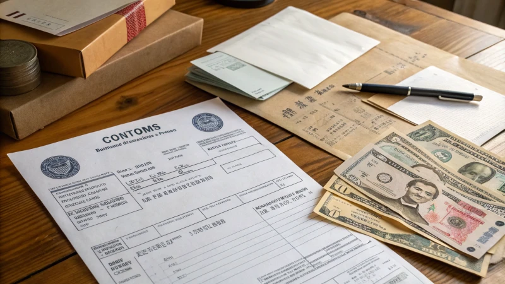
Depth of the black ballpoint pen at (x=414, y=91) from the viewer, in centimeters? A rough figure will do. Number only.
76
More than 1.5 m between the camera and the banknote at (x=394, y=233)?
no
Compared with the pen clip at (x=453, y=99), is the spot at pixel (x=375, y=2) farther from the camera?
yes
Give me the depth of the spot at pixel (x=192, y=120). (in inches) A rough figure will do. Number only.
28
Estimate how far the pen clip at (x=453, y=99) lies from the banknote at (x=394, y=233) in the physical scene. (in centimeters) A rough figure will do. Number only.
20
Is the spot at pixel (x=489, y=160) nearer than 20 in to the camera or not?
no
